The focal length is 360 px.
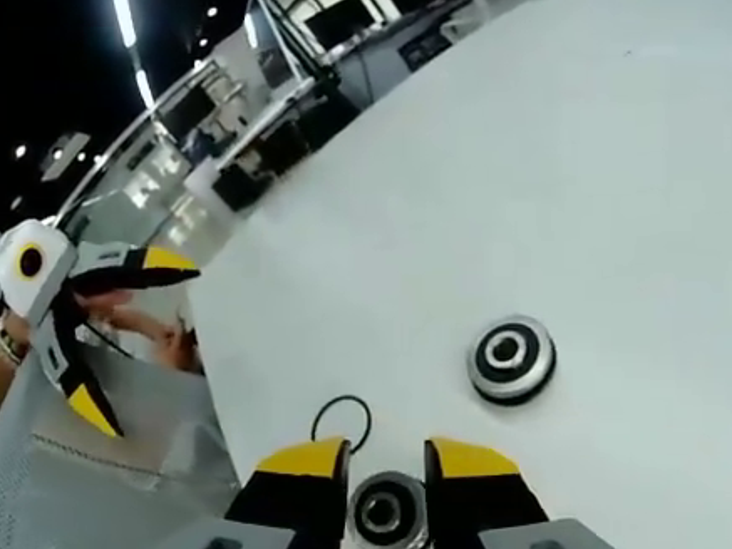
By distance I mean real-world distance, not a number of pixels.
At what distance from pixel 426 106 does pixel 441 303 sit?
1.230 feet

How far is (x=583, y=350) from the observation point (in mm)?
143

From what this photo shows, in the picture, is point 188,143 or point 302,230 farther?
point 188,143

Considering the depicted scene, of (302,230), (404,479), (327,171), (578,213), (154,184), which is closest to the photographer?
(404,479)

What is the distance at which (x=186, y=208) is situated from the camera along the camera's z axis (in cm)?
463.6

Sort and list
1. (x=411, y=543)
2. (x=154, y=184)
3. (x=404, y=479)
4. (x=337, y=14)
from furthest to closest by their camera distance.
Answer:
(x=154, y=184) → (x=337, y=14) → (x=404, y=479) → (x=411, y=543)

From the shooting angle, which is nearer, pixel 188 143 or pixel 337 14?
pixel 337 14

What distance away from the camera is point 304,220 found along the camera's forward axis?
435 millimetres

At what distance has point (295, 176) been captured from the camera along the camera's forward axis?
59.5 cm

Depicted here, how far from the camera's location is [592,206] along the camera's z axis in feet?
0.625

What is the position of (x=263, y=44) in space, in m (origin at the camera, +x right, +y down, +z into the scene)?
(-0.241, -0.522, 0.658)

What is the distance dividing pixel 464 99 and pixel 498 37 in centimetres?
31.8

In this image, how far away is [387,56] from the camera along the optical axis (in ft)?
5.936

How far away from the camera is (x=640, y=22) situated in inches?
12.25

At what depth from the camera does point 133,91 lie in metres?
3.661

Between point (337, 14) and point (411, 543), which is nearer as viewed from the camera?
point (411, 543)

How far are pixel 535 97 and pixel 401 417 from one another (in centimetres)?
34.9

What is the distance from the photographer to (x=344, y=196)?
0.411 m

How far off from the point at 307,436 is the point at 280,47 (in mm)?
682

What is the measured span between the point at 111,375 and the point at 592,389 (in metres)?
0.383

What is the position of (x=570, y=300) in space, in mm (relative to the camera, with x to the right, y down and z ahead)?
(107, 14, 164)

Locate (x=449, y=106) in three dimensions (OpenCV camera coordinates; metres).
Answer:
(0.111, -0.228, 0.429)

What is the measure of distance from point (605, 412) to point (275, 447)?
199 millimetres
